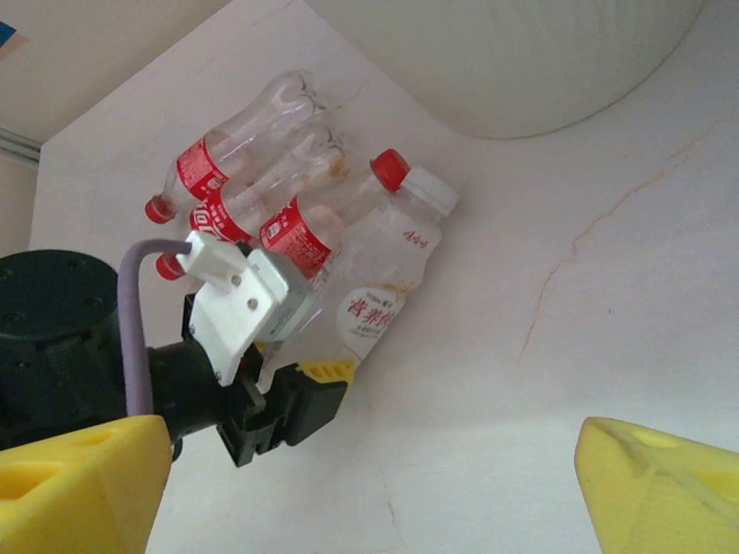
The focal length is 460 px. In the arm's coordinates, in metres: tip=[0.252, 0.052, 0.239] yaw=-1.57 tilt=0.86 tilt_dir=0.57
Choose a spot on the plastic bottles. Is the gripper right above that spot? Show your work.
Plastic bottles: pixel (277, 191)
Going straight down, the gripper lands at: (565, 403)
Gap right in the picture ≈ -0.215 m
Gap up in the picture ≈ 0.175 m
Picture right, in the arm's axes = (cos(yaw), sin(yaw)) = (cos(-1.57), sin(-1.57)) = (0.001, -1.000)
Picture up, in the arm's axes = (-sin(yaw), cos(yaw)) = (1.000, 0.001)
Move = gap right × picture right + gap up × picture up = -0.215 × (0.001, -1.000) + 0.175 × (1.000, 0.001) = (0.175, 0.215) m
Target = tip + move = (0.252, 0.052) + (0.175, 0.215) = (0.427, 0.267) m
Distance to move = √(0.175² + 0.215²) = 0.277 m
Lined up (within 0.02 m)? 0.277 ≥ 0.02, so no
